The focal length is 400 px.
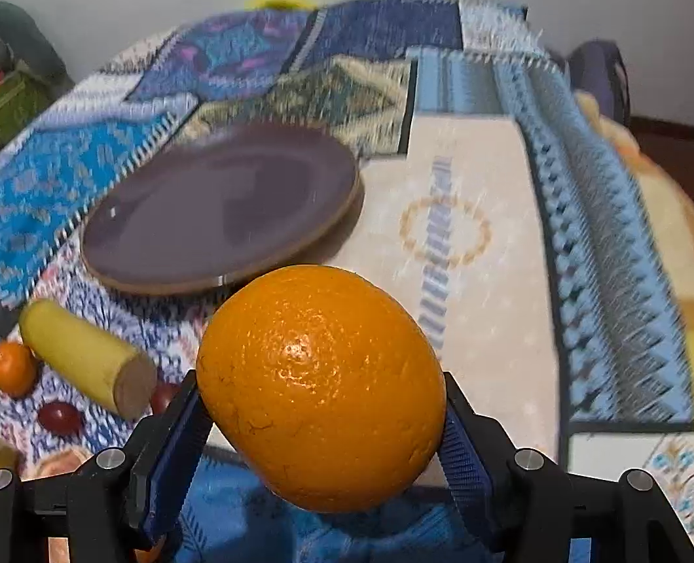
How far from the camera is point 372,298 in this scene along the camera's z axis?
94mm

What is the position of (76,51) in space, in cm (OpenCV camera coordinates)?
(-101.5, -89.1, 111.2)

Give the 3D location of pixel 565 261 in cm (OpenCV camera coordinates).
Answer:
(12.6, -1.1, 20.9)

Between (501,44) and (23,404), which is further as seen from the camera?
(501,44)

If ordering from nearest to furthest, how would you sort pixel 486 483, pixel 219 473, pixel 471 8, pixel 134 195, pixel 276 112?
pixel 486 483 → pixel 219 473 → pixel 134 195 → pixel 276 112 → pixel 471 8

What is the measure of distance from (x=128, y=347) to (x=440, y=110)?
12.44 inches

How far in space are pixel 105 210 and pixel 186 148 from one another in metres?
0.09

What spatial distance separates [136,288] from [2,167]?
409mm

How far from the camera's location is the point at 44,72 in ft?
3.51

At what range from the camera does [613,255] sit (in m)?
0.21

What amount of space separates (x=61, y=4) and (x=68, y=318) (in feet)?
5.14

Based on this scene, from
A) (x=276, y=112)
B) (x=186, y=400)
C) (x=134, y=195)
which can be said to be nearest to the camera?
(x=186, y=400)

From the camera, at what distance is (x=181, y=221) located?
0.853ft

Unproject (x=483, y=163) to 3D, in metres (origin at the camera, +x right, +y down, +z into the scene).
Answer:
(0.097, -0.083, 0.266)

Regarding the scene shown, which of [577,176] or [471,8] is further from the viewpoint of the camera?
[471,8]

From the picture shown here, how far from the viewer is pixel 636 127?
4.267ft

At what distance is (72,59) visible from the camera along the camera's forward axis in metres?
1.13

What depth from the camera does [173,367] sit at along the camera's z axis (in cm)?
19.0

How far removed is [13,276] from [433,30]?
520mm

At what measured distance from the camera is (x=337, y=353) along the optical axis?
83 millimetres

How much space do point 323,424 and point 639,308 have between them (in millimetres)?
200

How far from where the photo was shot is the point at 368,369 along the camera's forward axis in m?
0.08

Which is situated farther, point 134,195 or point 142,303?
point 134,195
